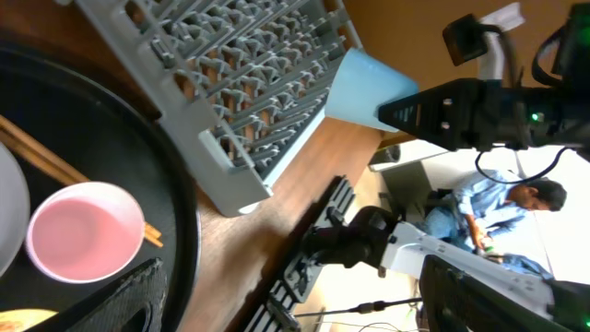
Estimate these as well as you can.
<question>If the hand sits mid-frame, which side of it, left or right, has more room to spare because of the round black tray at (x=62, y=107)?</question>
<answer>Right</answer>
<question>Splitting the image down the middle and listing items per half, on which half's list, right or left, does the grey plate at (x=15, y=212) appear?</question>
<answer>Left</answer>
<question>To bring the round black tray at (x=62, y=107) to the middle of the view, should the image content be dragged left or right?</question>
<answer>Right</answer>
